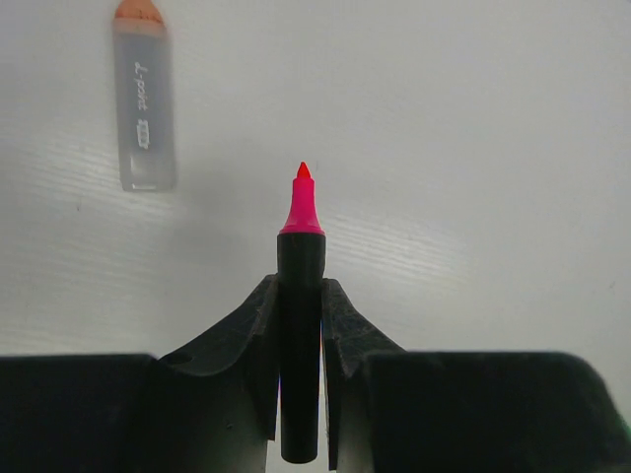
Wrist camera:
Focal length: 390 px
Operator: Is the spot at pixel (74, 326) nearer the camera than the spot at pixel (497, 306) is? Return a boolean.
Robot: True
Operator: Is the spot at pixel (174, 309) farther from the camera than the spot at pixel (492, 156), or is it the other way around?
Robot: The spot at pixel (492, 156).
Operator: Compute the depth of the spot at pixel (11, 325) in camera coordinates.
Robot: 7.3 inches.
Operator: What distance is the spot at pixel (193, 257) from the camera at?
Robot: 8.1 inches.
